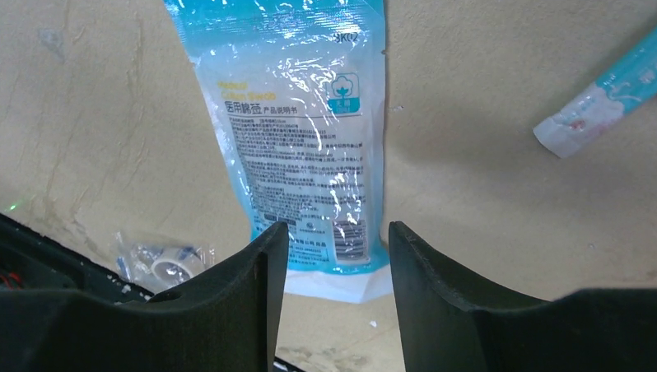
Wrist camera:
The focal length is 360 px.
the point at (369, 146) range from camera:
17.2 cm
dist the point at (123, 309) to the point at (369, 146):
14.1 cm
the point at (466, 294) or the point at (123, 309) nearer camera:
the point at (123, 309)
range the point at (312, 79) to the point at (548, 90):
9.9 cm
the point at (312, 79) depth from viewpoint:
16.2 cm
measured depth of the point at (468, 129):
15.7 cm
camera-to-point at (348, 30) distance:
14.7 cm
